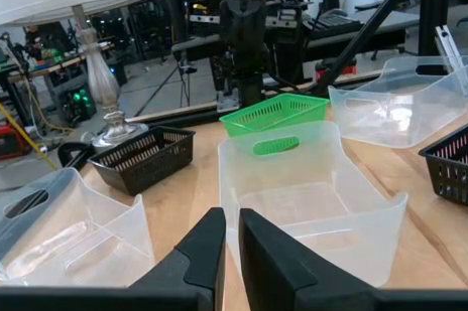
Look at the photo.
Q: lateral offset of the black basket at (464, 185) from the end effector's fingertips.
With respect to the gripper tips, the lateral displacement of the black basket at (464, 185) is 0.242 metres right.

How far ahead of the fingertips is the black basket at (464, 185), measured along the gripper's pointing direction?
The approach-axis offset between the TCP and the black basket at (464, 185) is 0.189 metres.

